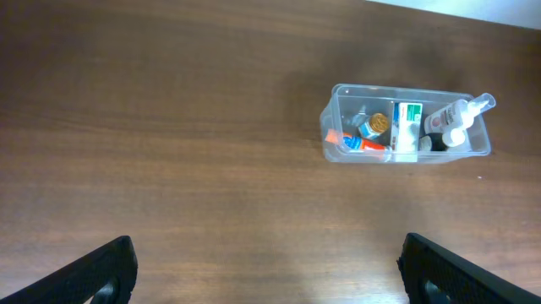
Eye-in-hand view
At what distance from the camera does point (139, 102) appear? A rough figure will do.
~519 millimeters
What is the Euclidean distance between point (120, 190) and point (309, 62)? A rough figure will do.
~467 millimeters
How far do you reckon point (161, 257) is from point (139, 102)? A rough figure will do.
~286 millimeters
